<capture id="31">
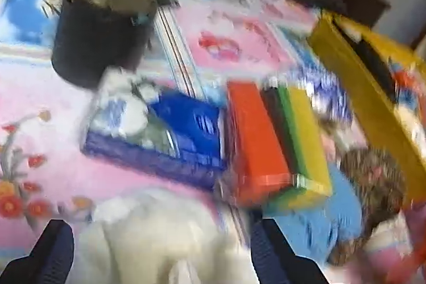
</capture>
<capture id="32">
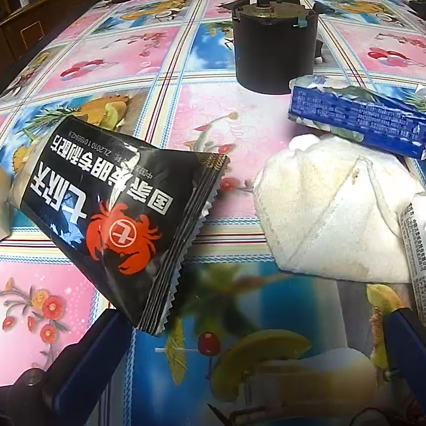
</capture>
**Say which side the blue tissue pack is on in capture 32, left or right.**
right

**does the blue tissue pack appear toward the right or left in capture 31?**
left

